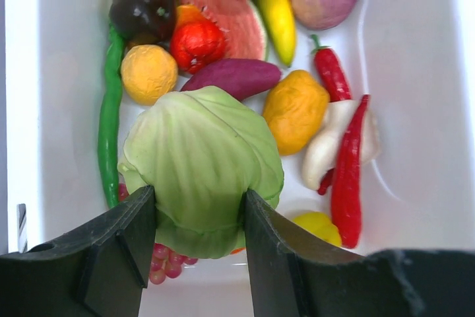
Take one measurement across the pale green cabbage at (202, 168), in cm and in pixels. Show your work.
Actual size ≈ 8.9 cm
Edge pixels: (165, 94), (242, 248)
Size in pixels = √((242 − 165)² + (248 − 94)²) = 172 px
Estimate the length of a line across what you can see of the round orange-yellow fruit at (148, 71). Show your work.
Actual size ≈ 5.7 cm
Edge pixels: (124, 89), (170, 55)
Size in pixels = √((170 − 124)² + (89 − 55)²) = 57 px
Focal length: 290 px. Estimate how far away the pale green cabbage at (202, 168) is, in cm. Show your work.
Depth = focal length × actual size / size in pixels = 290 × 8.9 / 172 = 15.0 cm
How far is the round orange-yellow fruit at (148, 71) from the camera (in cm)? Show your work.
Depth = focal length × actual size / size in pixels = 290 × 5.7 / 57 = 29.0 cm
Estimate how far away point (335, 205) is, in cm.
28.8
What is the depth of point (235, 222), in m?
0.142
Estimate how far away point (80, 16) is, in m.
0.252
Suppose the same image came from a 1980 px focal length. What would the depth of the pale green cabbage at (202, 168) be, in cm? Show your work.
Depth = focal length × actual size / size in pixels = 1980 × 8.9 / 172 = 102.5 cm
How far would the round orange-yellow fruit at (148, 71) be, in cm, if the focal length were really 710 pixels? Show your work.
Depth = focal length × actual size / size in pixels = 710 × 5.7 / 57 = 71.0 cm
